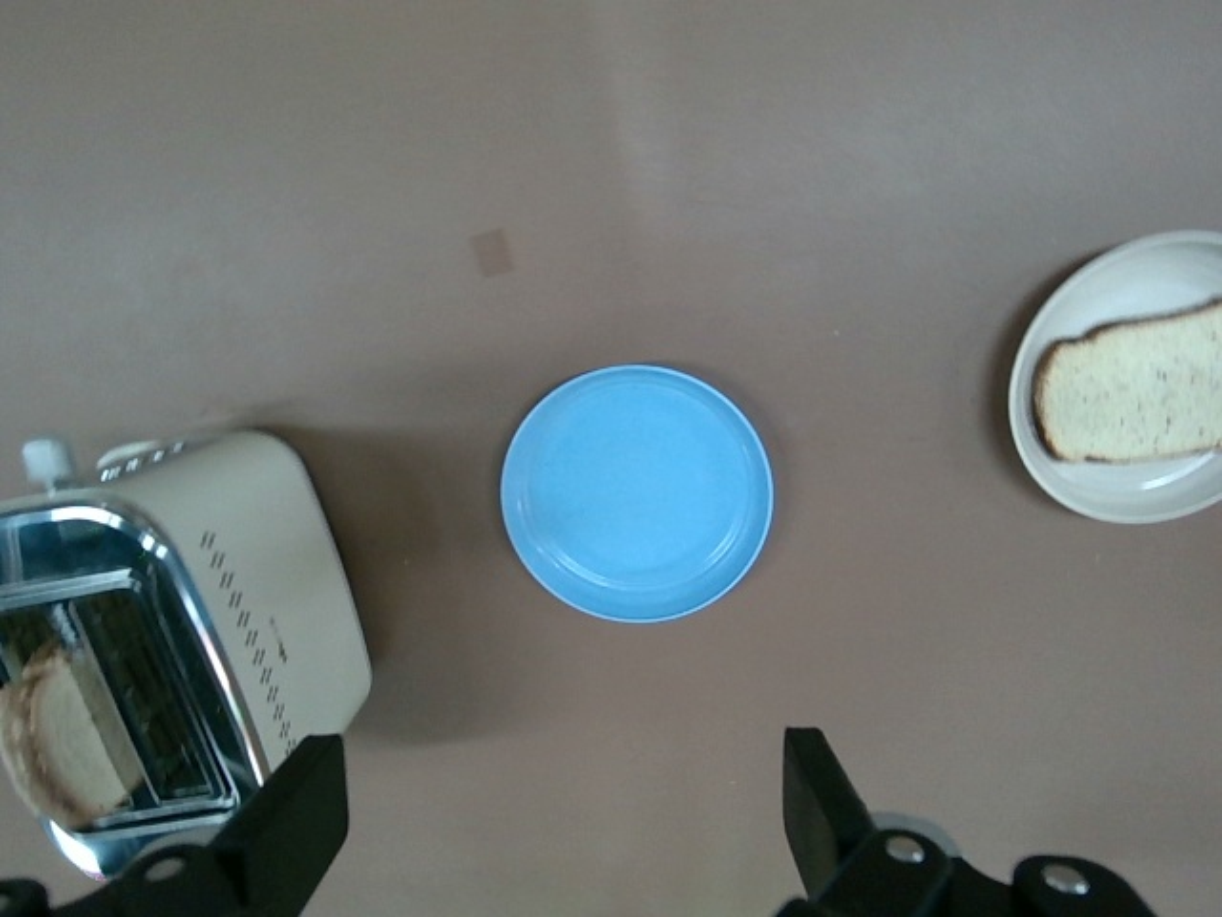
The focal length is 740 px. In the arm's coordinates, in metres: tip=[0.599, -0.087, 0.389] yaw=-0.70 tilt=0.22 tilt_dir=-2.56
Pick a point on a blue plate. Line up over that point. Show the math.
Blue plate: at (638, 478)
Spot straight below the gripper: (635, 396)
Offset right in the image: about 0.001 m
Offset up in the image: about -0.063 m
Image right, in the arm's axes = (cos(yaw), sin(yaw)) = (cos(-0.70), sin(-0.70)) = (0.765, -0.644)
Image up, in the arm's axes = (-sin(yaw), cos(yaw)) = (0.644, 0.765)
Move = offset right * image right + offset up * image up = 0.001 * (0.765, -0.644) + (-0.063) * (0.644, 0.765) = (-0.040, -0.049) m
Goal = tip + move = (0.599, -0.087) + (-0.040, -0.049) = (0.559, -0.136) m
Length of the move = sqrt((-0.040)^2 + (-0.049)^2) = 0.063 m
Already lined up (within 0.02 m)? 0.063 >= 0.02, so no
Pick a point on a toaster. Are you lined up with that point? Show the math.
Toaster: at (184, 574)
Spot straight below the gripper: (635, 396)
Offset right in the image: about -0.247 m
Offset up in the image: about -0.065 m
Image right, in the arm's axes = (cos(yaw), sin(yaw)) = (cos(-0.70), sin(-0.70)) = (0.765, -0.644)
Image up, in the arm's axes = (-sin(yaw), cos(yaw)) = (0.644, 0.765)
Move = offset right * image right + offset up * image up = -0.247 * (0.765, -0.644) + (-0.065) * (0.644, 0.765) = (-0.231, 0.109) m
Goal = tip + move = (0.599, -0.087) + (-0.231, 0.109) = (0.368, 0.022) m
Length of the move = sqrt((-0.231)^2 + 0.109^2) = 0.255 m
Lined up (within 0.02 m)? 0.255 >= 0.02, so no
